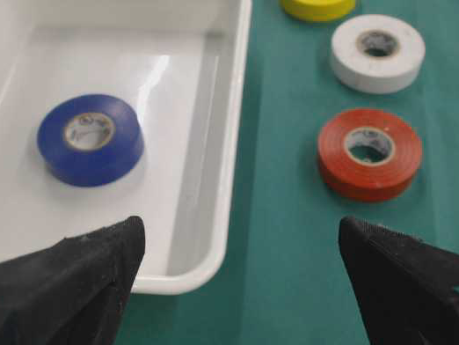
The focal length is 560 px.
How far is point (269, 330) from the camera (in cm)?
34.8
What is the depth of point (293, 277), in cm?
36.8
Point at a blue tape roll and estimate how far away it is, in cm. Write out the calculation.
Position in the image: (89, 136)
Opposite edges: (43, 155), (139, 125)
Apparent size = √((139 − 43)² + (155 − 125)²) = 101 px
Real size ≈ 7.2 cm
Distance = focal length × real size / apparent size = 560 × 7.2 / 101 = 39.9 cm
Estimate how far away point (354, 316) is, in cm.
35.3
